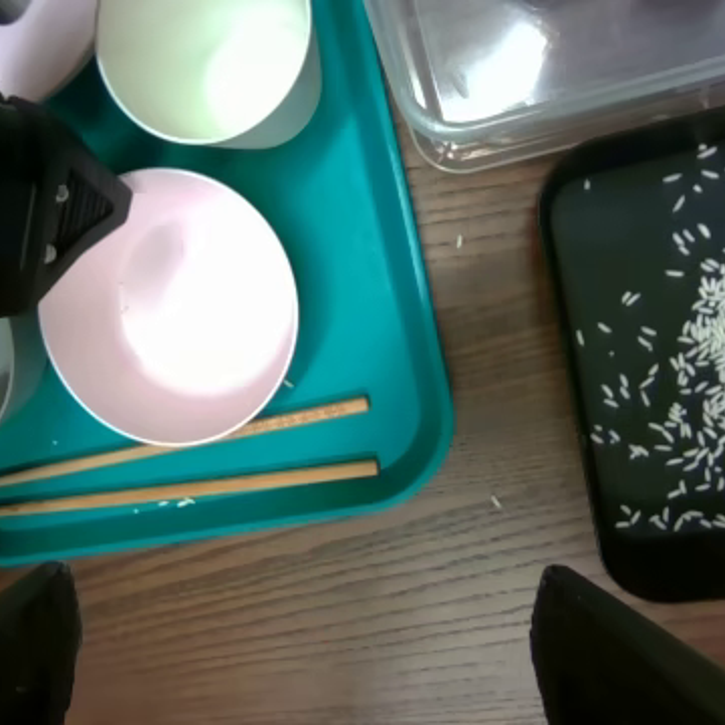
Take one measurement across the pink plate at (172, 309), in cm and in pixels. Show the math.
Real size ≈ 12.1 cm
Edge pixels: (107, 425), (250, 206)
Size in pixels = √((250 - 107)² + (425 - 206)²) = 262 px
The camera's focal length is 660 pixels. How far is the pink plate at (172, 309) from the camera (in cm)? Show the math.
Distance from the camera = focal length · real size / size in pixels = 660 · 12.1 / 262 = 30.5 cm
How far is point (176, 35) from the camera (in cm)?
23.2
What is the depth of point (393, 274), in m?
0.303
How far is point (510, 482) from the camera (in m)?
0.310
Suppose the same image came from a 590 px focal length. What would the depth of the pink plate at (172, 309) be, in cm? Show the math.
Distance from the camera = focal length · real size / size in pixels = 590 · 12.1 / 262 = 27.2 cm
